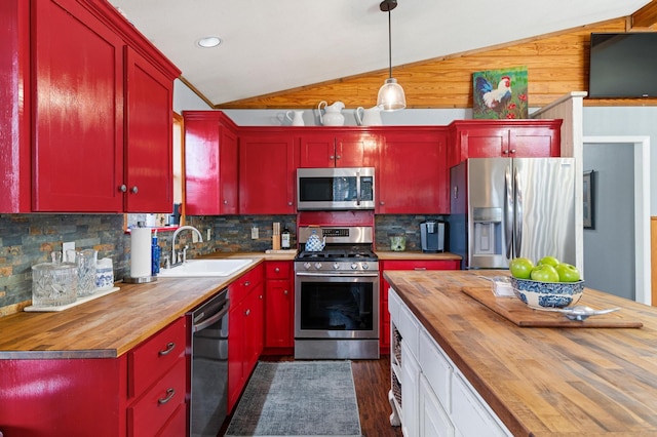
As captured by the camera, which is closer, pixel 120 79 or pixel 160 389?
pixel 160 389

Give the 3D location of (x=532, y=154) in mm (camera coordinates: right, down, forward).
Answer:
(1949, -614, 3559)

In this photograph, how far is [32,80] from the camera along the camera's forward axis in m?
1.13

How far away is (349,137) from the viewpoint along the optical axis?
3.71 meters

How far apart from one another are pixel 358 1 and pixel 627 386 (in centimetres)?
264

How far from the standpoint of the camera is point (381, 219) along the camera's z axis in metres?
3.99

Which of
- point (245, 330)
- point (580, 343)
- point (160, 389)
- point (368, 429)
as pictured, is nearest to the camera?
point (580, 343)

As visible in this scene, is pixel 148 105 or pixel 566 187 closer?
pixel 148 105

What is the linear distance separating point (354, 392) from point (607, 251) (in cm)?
375

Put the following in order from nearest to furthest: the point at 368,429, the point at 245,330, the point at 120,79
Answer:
the point at 120,79
the point at 368,429
the point at 245,330

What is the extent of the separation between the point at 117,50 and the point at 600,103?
4.43 metres

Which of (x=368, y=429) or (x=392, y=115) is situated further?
(x=392, y=115)

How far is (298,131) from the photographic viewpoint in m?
3.70

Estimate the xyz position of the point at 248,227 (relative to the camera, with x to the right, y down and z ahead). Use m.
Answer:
(-0.85, 0.09, 3.96)

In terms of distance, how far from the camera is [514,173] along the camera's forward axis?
312 cm

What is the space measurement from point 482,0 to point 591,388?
3101mm

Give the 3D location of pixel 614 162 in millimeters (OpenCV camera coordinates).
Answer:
(3388, -663, 4410)

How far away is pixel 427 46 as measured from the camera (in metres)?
3.67

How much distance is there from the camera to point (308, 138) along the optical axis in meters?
3.71

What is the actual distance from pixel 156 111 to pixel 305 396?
2.07 metres

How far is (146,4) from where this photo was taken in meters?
2.04

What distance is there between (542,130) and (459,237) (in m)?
1.33

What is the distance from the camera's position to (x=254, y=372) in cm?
302
